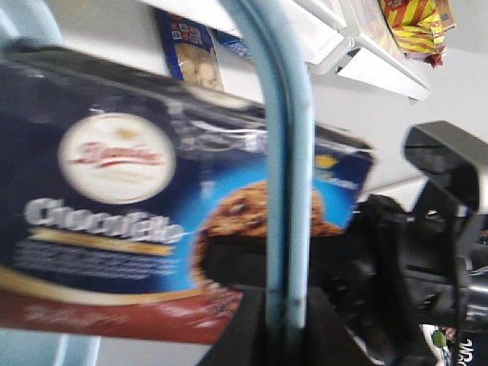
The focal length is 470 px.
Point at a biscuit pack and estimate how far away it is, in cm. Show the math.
Location: (124, 165)
Opposite edges: (115, 336), (136, 71)
Size in the image = sqrt((136 - 115)**2 + (336 - 71)**2) = 266 px
True size ~ 10.7 cm
Distance from the camera = focal length * true size / size in the image = 470 * 10.7 / 266 = 18.9 cm
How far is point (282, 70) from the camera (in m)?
0.095
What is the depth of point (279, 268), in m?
0.104
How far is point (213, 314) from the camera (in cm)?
22.5
